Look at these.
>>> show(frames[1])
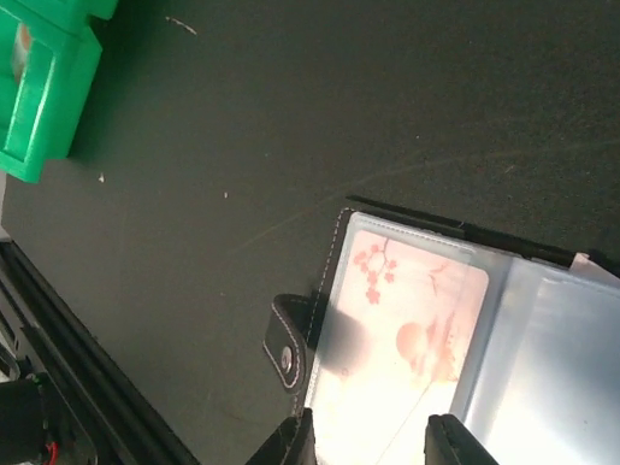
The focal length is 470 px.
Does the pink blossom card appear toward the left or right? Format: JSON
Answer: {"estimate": "right"}
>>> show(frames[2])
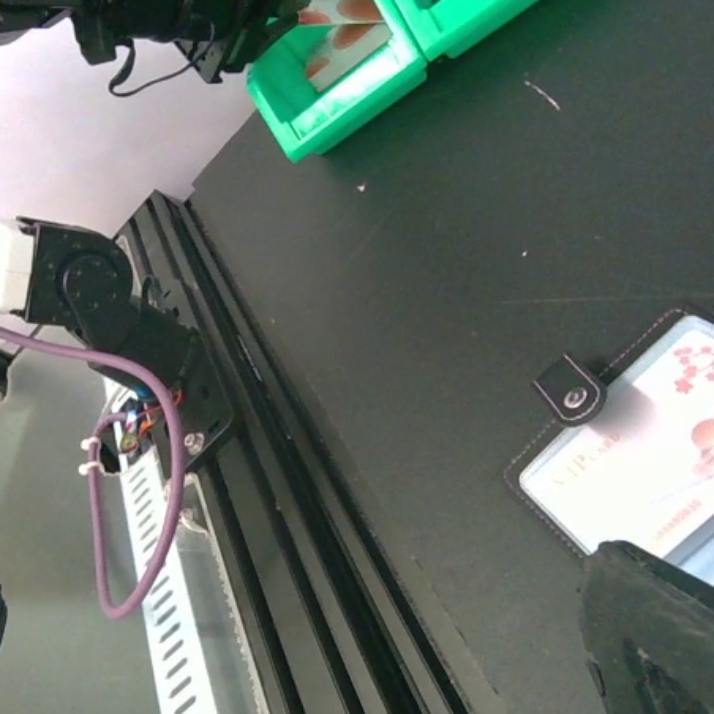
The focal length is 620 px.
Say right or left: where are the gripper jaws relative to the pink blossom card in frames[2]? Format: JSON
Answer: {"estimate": "left"}
